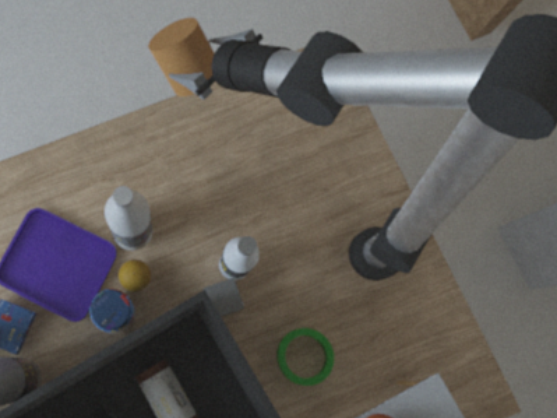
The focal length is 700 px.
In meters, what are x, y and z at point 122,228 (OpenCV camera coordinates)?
(-0.258, 0.033, 1.130)

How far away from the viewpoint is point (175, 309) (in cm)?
109.5

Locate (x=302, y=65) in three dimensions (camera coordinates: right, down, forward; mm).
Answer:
(26, -164, 801)

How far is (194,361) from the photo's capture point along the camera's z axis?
1294 mm

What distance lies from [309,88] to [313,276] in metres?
0.64

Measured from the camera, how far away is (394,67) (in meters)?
0.72

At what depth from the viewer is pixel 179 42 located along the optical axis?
0.97m

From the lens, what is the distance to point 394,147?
96.52 inches

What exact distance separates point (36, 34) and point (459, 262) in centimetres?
163.5

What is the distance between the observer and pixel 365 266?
1.35 m

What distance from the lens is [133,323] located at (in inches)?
50.93

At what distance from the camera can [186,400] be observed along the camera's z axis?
1233mm
